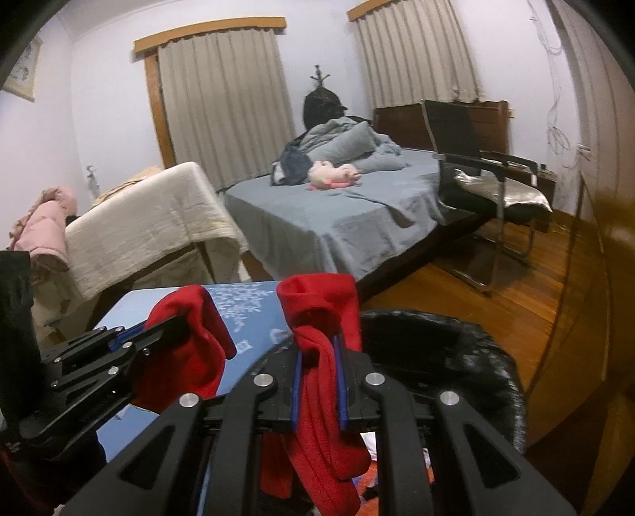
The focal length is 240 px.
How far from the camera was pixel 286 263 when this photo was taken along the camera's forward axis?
1278 millimetres

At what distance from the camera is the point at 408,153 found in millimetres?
2027

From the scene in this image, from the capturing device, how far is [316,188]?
51.34 inches

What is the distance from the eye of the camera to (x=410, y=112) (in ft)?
7.243

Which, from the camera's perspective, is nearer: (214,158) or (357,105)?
(214,158)

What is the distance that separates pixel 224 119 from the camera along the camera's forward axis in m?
2.184

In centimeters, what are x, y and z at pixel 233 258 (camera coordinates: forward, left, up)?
(81.0, 29.0, 4.3)

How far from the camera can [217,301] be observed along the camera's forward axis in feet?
1.546

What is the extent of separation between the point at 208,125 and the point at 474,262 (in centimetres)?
275.7

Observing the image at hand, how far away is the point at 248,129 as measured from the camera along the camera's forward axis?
238.4cm

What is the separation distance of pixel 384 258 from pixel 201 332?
0.986 meters

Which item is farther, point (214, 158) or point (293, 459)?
point (214, 158)

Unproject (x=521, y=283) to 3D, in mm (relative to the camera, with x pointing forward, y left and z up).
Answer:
(979, -1105, -67)

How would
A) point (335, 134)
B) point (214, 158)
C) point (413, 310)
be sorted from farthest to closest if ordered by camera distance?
point (214, 158) > point (335, 134) > point (413, 310)

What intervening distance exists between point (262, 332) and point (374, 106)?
3207 mm

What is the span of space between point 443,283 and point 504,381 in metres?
1.059

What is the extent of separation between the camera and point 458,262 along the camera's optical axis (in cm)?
123.5

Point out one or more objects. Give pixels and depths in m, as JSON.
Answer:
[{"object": "black-lined trash bin", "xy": [456, 357], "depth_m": 0.249}]
